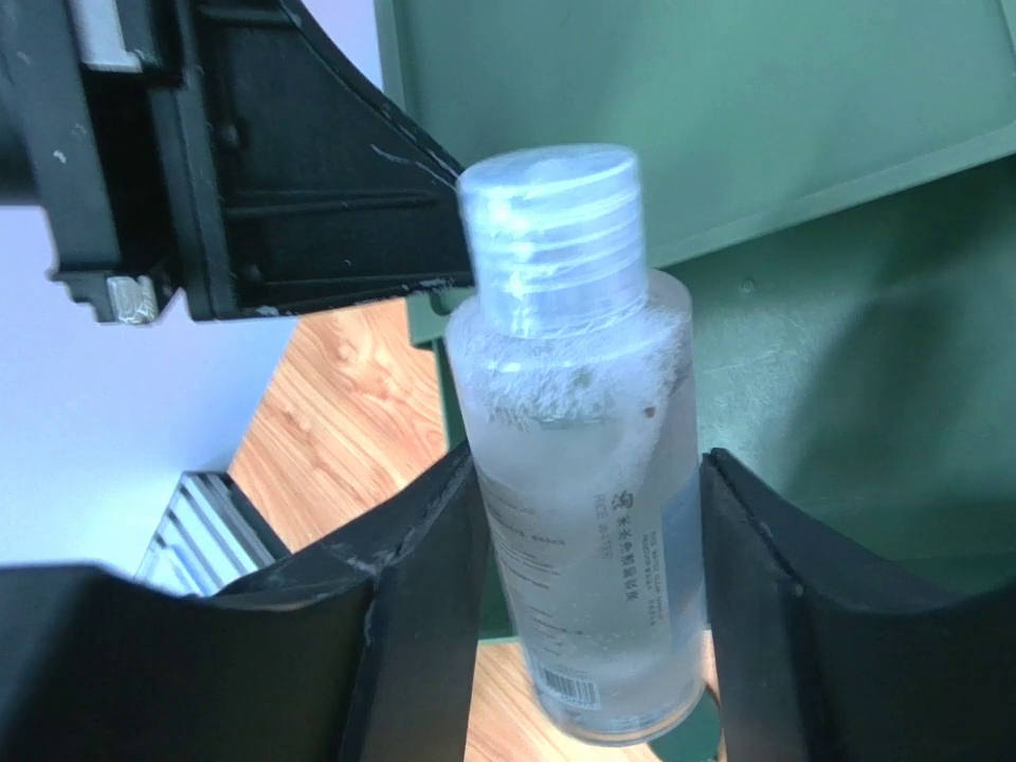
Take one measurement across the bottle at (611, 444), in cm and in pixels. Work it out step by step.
Real size ≈ 3.9 cm
Edges: (472, 452), (697, 440)
Size in pixels = √((697 - 472)² + (452 - 440)²) = 225 px
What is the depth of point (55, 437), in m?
0.528
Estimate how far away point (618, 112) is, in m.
0.191
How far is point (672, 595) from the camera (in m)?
0.129
